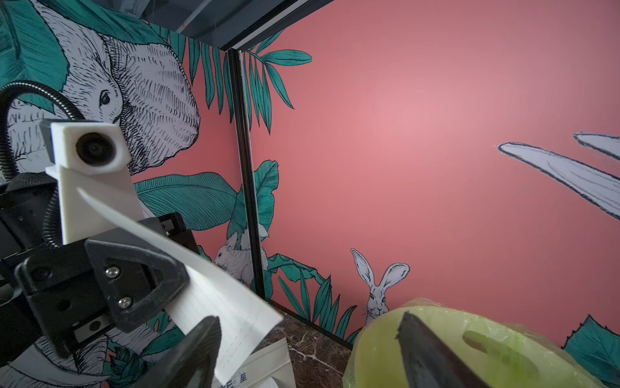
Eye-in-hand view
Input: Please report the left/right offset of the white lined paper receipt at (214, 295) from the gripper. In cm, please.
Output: Left: 5.3 centimeters.
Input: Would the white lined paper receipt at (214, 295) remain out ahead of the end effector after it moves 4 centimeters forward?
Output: No.
